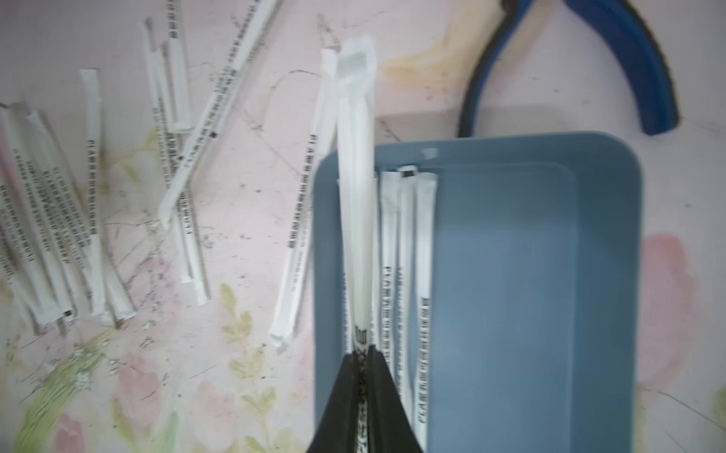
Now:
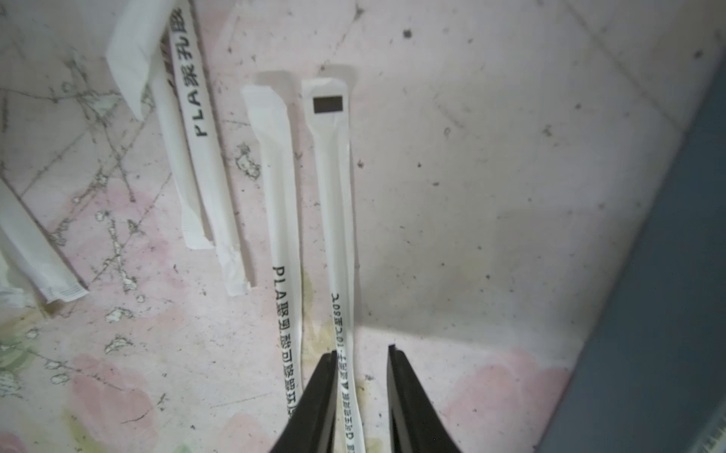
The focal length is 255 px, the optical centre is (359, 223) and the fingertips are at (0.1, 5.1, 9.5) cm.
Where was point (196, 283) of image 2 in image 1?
[185, 301]
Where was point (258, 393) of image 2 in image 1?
[213, 364]
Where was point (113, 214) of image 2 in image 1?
[153, 271]
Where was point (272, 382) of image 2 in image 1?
[219, 356]
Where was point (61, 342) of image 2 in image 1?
[119, 346]
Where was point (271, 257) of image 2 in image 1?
[217, 283]
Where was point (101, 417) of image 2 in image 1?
[131, 396]
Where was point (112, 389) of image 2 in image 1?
[140, 374]
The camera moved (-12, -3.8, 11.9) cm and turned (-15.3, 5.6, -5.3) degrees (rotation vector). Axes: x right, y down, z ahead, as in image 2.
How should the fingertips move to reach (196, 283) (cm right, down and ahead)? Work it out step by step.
Match in image 1: (185, 301)
Lens distortion: small, but non-square pixels can throw off triangulation
Depth by eye ≈ 12.0 cm
Right of the camera = (x - centre x) × depth / focal length = (196 - 359) × 12.0 / 255 = -7.7 cm
Down from the camera = (y - centre y) × depth / focal length = (283 - 223) × 12.0 / 255 = 2.8 cm
From the fingertips = (right, down, depth) - fingertips = (-7.7, 2.8, 12.0) - (0.1, 5.1, 9.5) = (-7.8, -2.3, 2.5) cm
Is that point where the fingertips would close? no
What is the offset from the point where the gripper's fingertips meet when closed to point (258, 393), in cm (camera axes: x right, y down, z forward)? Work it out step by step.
Match in image 1: (213, 364)
Lens distortion: small
With the camera's turn undone = (213, 364) rotated by (15.3, -5.6, 5.3) degrees = (185, 277)
Shift in y = 277 - 393 = -116 px
Pixels from centre = 277 - 223 = 54 px
Depth = (focal length × move down - pixels from centre × move ahead) / shift = (255 × (-3.8) - 54 × 11.9) / (-116) = (-969 - 642.6) / (-116) = -1611.6 / (-116) = 13.9 cm
Right of the camera ≈ -5.5 cm
Down from the camera ≈ 8.7 cm
From the fingertips = (right, down, depth) - fingertips = (-5.5, 8.7, 13.9) - (0.1, 5.1, 9.5) = (-5.6, 3.6, 4.4) cm
Is that point where the fingertips would close? no
